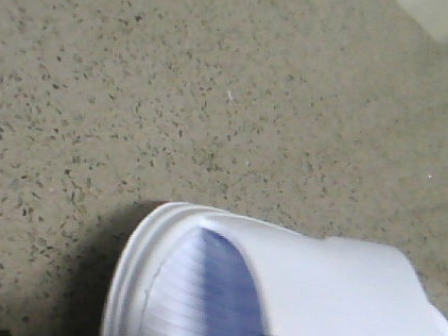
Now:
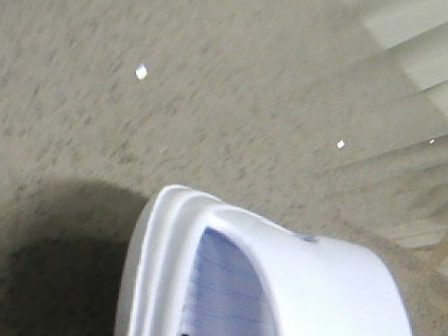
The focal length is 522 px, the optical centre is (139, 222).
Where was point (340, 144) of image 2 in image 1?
[428, 174]
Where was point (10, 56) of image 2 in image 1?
[119, 75]
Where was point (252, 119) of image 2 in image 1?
[335, 143]
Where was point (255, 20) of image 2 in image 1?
[340, 54]
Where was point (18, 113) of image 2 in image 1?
[123, 121]
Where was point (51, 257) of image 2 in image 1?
hidden
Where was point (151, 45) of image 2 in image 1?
[239, 71]
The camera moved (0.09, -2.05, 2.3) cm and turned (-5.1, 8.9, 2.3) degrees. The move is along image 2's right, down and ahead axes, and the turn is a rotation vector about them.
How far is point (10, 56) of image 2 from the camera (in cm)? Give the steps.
Same point in image 1: (119, 75)
Lens distortion: small
Without the rotation = (119, 75) rotated by (5.1, -8.9, -2.3) degrees = (28, 23)
Shift in y = 23 - 56 = -33 px
Pixels from centre = 23 - 222 = -199 px
Depth = (focal length × move down - pixels from centre × move ahead) / shift = (522 × (-2.05) - (-199) × 2.3) / (-33) = (-1070.1 - (-457.7)) / (-33) = -612.4 / (-33) = 18.6 cm
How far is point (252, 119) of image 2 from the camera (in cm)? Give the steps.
Same point in image 1: (335, 143)
Lens distortion: small
Without the rotation = (335, 143) rotated by (5.1, -8.9, -2.3) degrees = (245, 93)
Shift in y = 93 - 119 = -26 px
Pixels from centre = 93 - 222 = -129 px
Depth = (focal length × move down - pixels from centre × move ahead) / shift = (522 × (-2.05) - (-129) × 2.3) / (-26) = (-1070.1 - (-296.7)) / (-26) = -773.4 / (-26) = 29.7 cm
